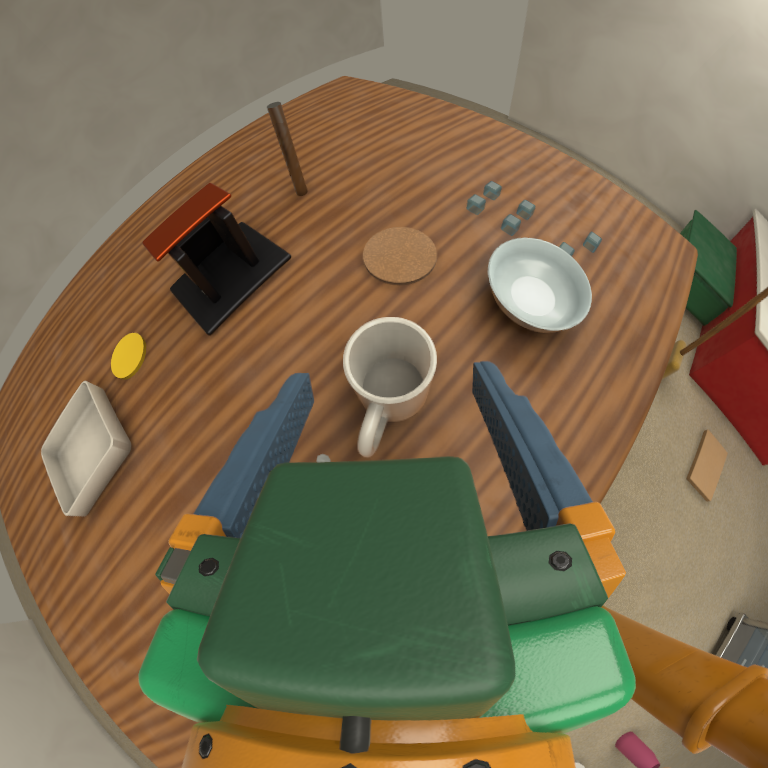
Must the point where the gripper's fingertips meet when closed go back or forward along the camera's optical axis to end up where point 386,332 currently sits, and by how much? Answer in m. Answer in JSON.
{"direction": "forward", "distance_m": 0.095}

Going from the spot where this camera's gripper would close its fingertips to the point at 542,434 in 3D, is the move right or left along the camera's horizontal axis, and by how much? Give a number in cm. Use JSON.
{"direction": "right", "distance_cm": 4.8}

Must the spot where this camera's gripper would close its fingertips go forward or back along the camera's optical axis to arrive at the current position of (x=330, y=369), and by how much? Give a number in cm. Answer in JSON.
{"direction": "forward", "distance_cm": 14.9}

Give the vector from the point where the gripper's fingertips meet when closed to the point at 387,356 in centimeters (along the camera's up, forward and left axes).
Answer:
(2.4, 13.7, 0.1)

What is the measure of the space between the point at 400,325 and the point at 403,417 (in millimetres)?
78

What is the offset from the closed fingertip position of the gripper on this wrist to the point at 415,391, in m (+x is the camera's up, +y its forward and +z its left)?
(-0.006, 0.061, -0.017)

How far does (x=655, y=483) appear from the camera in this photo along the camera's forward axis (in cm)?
96.2

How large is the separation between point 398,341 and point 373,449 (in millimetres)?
89

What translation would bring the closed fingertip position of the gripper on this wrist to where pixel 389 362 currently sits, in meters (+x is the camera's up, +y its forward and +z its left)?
(0.019, 0.141, -0.001)

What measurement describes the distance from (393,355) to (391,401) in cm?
8.4

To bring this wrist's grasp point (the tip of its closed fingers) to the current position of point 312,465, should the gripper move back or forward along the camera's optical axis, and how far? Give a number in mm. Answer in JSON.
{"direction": "back", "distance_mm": 118}

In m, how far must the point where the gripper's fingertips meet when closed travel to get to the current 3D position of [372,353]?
0.122

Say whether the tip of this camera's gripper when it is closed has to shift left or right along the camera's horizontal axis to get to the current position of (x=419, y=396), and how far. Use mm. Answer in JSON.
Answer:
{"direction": "right", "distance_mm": 21}

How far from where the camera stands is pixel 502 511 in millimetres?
267

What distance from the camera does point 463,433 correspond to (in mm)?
291

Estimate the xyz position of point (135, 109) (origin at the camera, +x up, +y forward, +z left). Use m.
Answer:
(1.863, 1.332, 1.686)

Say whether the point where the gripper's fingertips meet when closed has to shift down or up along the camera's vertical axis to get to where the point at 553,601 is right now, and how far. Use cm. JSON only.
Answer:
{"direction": "down", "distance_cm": 3.7}

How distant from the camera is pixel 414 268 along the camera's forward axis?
0.342 meters

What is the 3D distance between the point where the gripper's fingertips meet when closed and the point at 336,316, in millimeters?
186

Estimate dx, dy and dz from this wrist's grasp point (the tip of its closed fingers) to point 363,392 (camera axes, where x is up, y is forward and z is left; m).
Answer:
(-0.007, 0.062, 0.018)
